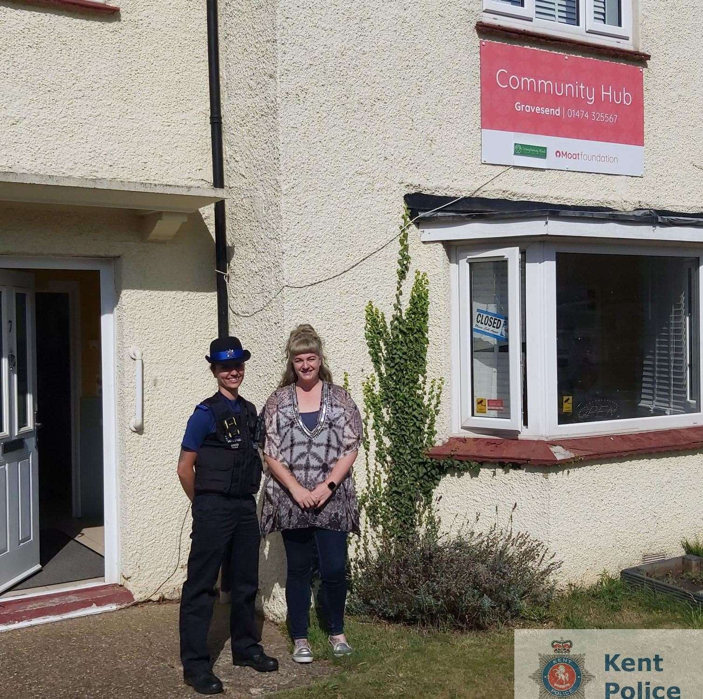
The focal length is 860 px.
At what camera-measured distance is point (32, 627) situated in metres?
5.57

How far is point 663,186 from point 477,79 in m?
1.97

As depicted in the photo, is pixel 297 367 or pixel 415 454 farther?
pixel 415 454

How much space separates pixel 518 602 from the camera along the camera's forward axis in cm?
551

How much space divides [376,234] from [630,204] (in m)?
2.37

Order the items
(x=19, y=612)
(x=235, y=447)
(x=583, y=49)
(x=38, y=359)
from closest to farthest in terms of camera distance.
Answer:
(x=235, y=447)
(x=19, y=612)
(x=583, y=49)
(x=38, y=359)

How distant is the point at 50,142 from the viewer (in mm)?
5652

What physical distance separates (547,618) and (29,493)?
3817mm

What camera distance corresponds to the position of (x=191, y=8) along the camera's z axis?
6.21 metres

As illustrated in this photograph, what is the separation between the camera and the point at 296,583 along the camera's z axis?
4988 millimetres

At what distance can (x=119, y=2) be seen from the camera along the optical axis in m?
5.93

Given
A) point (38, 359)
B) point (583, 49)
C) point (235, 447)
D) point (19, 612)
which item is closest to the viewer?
point (235, 447)

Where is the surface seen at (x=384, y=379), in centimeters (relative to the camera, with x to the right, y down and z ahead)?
(23, 21, 606)

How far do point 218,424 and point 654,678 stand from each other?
280cm

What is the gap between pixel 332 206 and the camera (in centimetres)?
587

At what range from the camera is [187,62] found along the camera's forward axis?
6188 mm

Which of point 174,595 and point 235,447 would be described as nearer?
point 235,447

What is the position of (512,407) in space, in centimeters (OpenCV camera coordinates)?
(115, 42, 612)

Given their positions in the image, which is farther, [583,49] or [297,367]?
[583,49]

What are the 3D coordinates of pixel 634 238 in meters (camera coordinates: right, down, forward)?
(2.09, -0.82, 6.32)

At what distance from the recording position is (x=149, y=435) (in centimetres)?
606

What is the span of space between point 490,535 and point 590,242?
7.41 feet

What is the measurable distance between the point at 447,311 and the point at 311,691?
2.88 m
